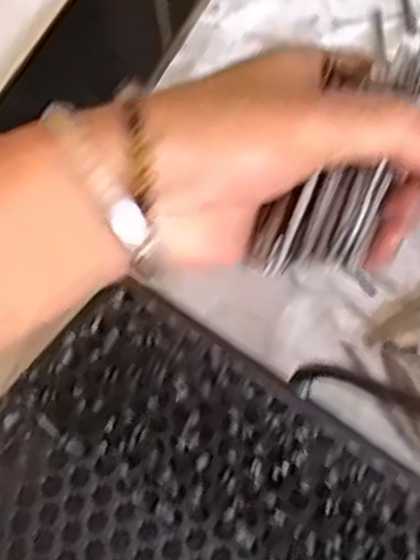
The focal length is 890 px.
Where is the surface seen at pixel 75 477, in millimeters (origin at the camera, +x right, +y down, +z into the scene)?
(-52, 77, 361)

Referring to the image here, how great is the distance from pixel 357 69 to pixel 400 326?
17.7cm

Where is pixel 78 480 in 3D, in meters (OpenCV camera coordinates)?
(-0.051, 0.078, 0.360)

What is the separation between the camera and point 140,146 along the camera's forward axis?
0.264 m

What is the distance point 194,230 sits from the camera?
28.3cm

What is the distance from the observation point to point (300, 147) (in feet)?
0.906

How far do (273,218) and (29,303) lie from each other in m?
0.082

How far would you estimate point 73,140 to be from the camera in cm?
26.4

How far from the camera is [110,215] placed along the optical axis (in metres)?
0.272

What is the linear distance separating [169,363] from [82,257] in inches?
4.12

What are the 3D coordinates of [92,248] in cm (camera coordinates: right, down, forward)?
(-3.6, -1.0, 27.6)

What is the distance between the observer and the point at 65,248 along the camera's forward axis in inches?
10.79

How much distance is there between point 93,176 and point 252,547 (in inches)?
6.35

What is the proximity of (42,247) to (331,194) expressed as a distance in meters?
0.094

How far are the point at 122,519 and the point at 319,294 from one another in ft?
0.533

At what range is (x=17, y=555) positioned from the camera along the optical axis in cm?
34.9

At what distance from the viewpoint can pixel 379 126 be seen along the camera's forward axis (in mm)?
279

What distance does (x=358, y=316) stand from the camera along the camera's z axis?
0.455 m
